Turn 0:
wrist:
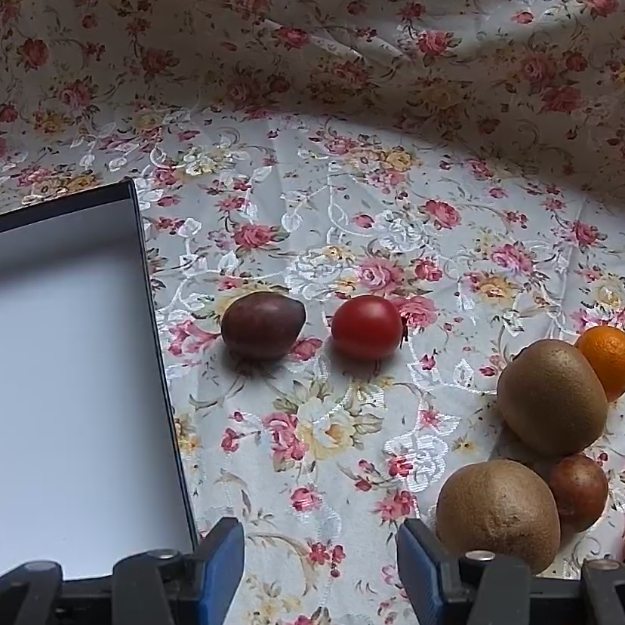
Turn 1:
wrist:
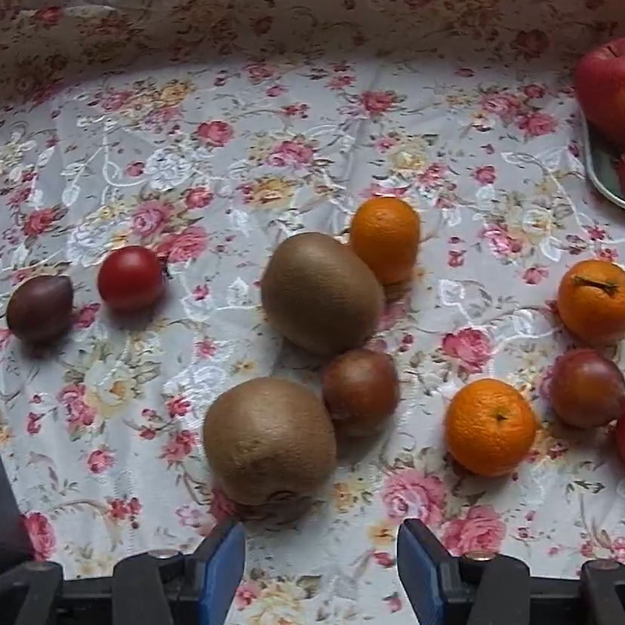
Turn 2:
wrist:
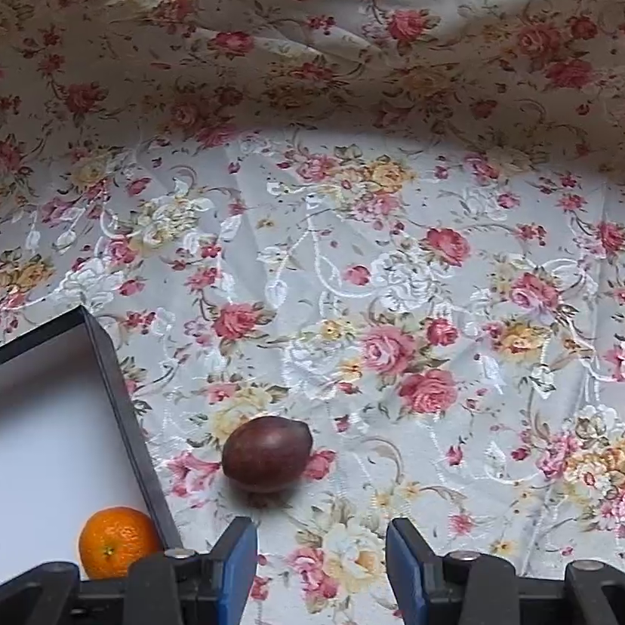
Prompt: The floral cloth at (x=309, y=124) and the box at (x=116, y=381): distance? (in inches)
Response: 8.4 in

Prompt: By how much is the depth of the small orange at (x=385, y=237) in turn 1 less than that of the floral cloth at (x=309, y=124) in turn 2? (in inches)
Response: 3.8 in

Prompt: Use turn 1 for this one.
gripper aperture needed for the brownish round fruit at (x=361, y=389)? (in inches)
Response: 1.3 in

